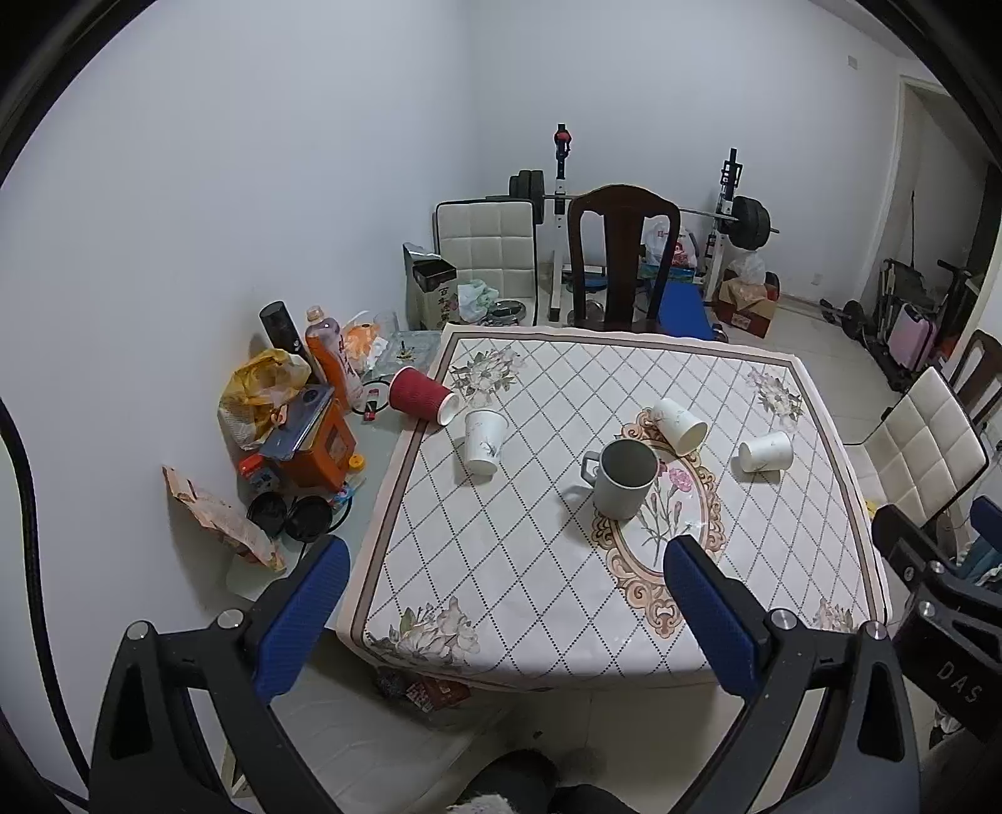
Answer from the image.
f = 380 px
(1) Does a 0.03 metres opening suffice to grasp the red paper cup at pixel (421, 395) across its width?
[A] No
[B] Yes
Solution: [A]
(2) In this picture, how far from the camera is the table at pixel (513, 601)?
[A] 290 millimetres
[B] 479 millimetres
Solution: [B]
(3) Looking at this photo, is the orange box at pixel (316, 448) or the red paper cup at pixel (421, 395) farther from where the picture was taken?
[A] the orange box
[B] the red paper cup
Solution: [B]
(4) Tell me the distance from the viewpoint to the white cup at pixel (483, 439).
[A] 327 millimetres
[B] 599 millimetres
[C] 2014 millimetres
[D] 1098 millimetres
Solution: [B]
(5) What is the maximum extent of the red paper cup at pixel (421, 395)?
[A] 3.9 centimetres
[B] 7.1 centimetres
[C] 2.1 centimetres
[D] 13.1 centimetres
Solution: [D]
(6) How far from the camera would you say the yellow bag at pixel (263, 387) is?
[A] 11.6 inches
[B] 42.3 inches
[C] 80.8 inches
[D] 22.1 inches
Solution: [D]
